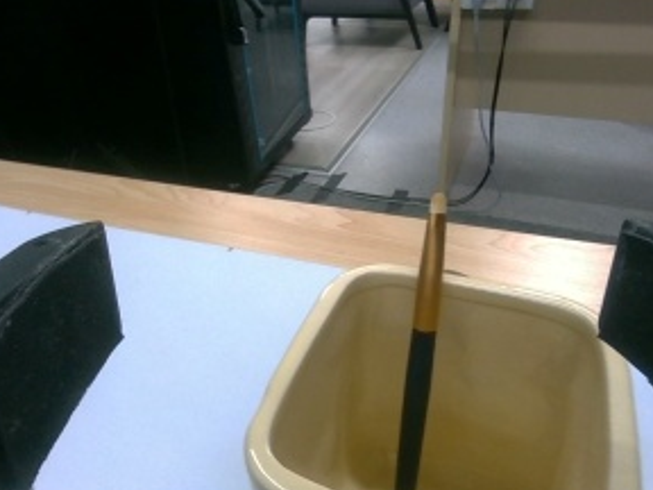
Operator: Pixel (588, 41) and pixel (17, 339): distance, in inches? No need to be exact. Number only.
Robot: 56
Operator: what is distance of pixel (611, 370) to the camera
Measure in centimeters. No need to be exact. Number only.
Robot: 12
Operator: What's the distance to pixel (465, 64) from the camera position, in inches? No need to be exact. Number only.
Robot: 54
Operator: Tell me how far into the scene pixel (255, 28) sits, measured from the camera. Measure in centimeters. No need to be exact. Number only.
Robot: 157
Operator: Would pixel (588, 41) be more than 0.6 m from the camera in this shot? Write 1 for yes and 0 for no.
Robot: 1
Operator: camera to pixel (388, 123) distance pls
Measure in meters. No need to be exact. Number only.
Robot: 2.21
